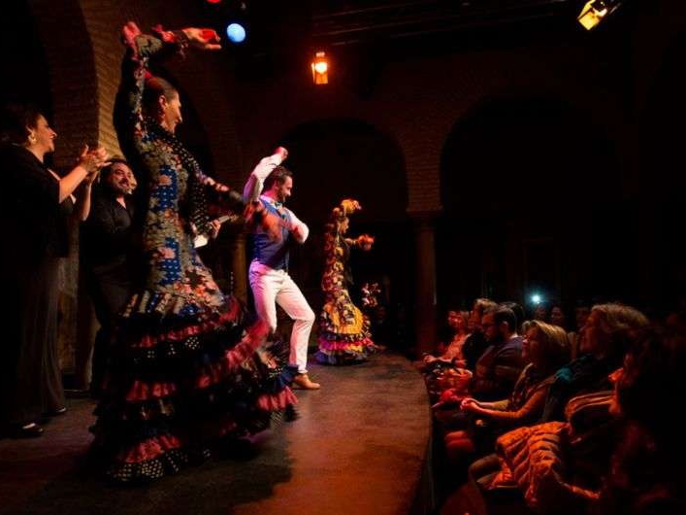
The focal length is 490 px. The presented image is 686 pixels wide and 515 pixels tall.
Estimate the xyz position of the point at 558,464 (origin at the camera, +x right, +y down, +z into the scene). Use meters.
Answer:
(0.93, 0.89, 2.10)

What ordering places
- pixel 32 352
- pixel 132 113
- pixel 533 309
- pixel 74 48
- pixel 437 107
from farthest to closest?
pixel 533 309
pixel 437 107
pixel 74 48
pixel 32 352
pixel 132 113

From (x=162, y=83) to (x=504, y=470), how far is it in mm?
2541

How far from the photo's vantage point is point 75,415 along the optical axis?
3.12m

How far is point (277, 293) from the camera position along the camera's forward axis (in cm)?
390

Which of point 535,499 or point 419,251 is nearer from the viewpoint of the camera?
point 535,499

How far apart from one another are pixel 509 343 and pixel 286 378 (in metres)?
2.19

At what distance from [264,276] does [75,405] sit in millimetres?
1594

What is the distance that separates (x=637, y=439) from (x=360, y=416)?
1.73 meters

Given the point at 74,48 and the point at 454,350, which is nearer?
the point at 74,48

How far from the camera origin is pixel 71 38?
453 cm

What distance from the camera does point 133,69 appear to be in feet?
6.45

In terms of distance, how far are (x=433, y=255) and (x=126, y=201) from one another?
591cm

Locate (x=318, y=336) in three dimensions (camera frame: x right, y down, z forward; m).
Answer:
(-0.29, 0.94, 5.77)

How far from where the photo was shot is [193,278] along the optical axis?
212cm

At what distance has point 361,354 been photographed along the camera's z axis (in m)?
5.71

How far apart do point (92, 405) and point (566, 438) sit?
3.05 m

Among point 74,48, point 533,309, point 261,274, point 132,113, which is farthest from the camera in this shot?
point 533,309

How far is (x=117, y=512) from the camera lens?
1.65 meters

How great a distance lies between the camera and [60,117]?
14.7 ft

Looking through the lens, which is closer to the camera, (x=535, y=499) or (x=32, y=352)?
(x=535, y=499)

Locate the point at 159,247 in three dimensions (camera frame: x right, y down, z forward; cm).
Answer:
(-78, -4, 206)

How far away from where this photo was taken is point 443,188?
11.1 metres
